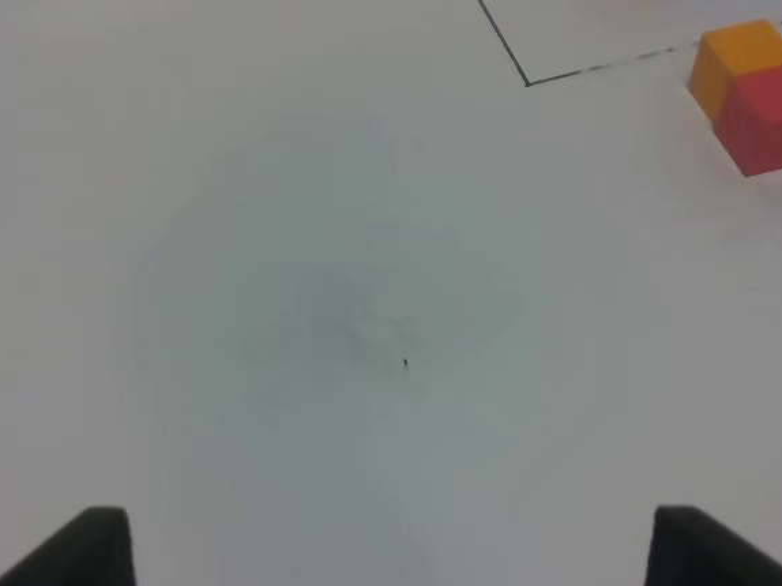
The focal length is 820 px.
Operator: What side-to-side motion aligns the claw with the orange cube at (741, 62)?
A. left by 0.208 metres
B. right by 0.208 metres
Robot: B
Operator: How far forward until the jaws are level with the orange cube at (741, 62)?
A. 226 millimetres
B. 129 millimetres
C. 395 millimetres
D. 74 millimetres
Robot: C
